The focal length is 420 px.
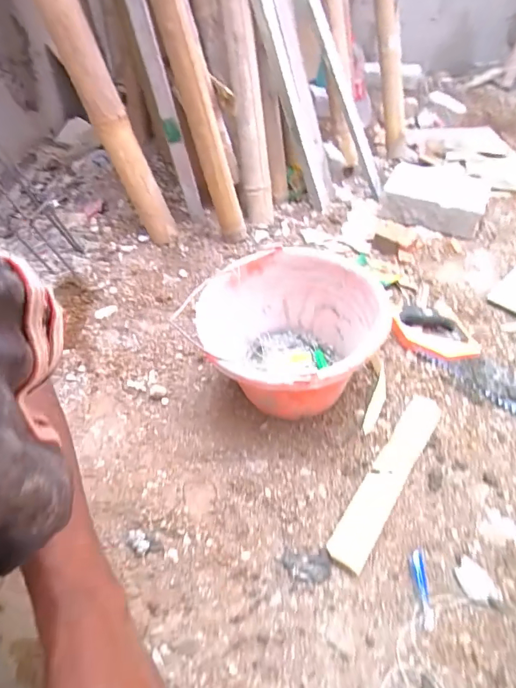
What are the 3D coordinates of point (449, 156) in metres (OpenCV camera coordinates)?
(0.523, -0.513, 1.133)

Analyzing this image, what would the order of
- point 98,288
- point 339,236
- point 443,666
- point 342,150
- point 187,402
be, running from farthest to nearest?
point 342,150
point 339,236
point 98,288
point 187,402
point 443,666

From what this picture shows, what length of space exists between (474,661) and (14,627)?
42.0 cm

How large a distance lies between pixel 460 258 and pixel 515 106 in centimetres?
105.3

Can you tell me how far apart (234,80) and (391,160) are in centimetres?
50.5

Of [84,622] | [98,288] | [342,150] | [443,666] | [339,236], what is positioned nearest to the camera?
[84,622]

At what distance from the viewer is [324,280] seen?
60.1 centimetres

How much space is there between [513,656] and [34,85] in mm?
1600

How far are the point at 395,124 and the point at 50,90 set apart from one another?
43.58 inches

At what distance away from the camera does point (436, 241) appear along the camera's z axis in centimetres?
87.6

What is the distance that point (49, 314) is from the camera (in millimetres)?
176

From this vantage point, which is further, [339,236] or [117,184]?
[117,184]

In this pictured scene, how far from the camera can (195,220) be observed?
988 millimetres

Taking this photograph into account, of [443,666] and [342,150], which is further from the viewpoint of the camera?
[342,150]

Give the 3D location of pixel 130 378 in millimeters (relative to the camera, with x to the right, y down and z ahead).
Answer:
(-198, 53, 646)

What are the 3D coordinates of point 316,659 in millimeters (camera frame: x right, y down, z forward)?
(56, 304, 399)

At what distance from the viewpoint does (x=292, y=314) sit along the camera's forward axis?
0.652 meters

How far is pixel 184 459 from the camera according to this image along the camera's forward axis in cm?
55.3

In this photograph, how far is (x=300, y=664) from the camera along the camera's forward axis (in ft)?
1.296

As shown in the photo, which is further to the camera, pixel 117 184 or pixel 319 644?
pixel 117 184

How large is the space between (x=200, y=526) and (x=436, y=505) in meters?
0.279

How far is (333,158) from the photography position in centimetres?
108.9

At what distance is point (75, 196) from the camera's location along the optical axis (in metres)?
1.105
